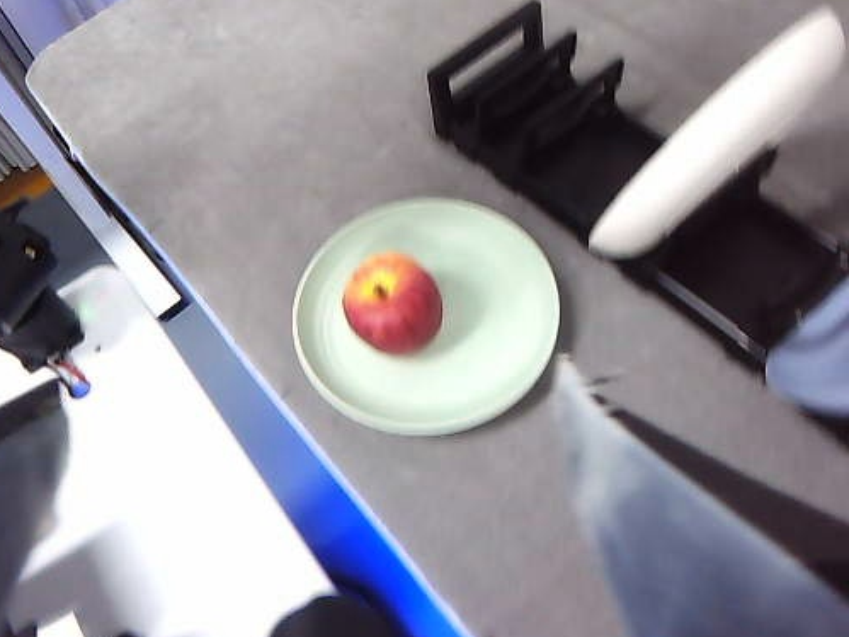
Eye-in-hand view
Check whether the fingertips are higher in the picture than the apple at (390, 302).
no
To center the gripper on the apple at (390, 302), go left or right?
right
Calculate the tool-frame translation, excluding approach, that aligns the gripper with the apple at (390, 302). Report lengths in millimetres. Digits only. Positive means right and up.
(52, -157)
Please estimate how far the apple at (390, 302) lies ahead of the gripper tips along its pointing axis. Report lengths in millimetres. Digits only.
375
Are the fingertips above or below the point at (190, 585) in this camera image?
above
